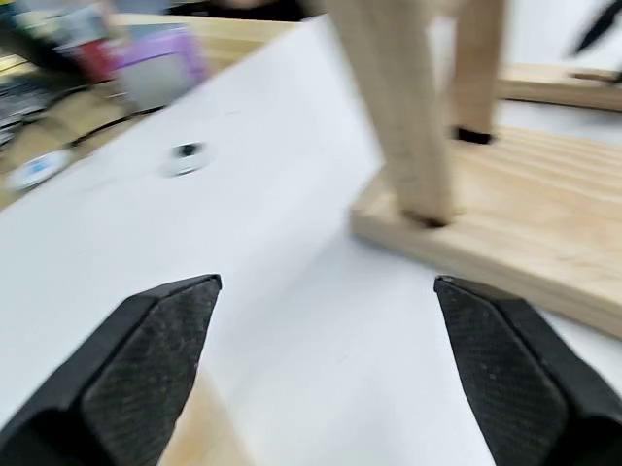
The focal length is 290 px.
Prompt: What's the 3D distance the point at x=389, y=194 to the point at x=370, y=375 in centimeters? Just the number.
Response: 12.5

Prompt: Who is nearer to the camera, the point at x=182, y=163 or the point at x=574, y=146?
Response: point at x=574, y=146

Prompt: How far from the point at x=574, y=146 is the point at x=182, y=163 in centimeters? Just the number.
Response: 36.0

Prompt: Camera distance of the point at x=590, y=339 in centimeters? Just the number.
Response: 16.0

Prompt: Tell me how far into the scene the point at x=370, y=375 sits, measured from the camera. Measure in centimeters. Just the number.
Response: 17.2

Prompt: What's the range from the camera to the point at x=389, y=194 in centimeters? Just the number.
Response: 21.7

Prompt: Check whether the distance from the camera to the point at x=490, y=43 is below 10 centimetres. Return a boolean.
Response: false

Prompt: If I'm looking through this camera, how far away is the point at x=172, y=385 in centimeters? Just the number.
Response: 7.1

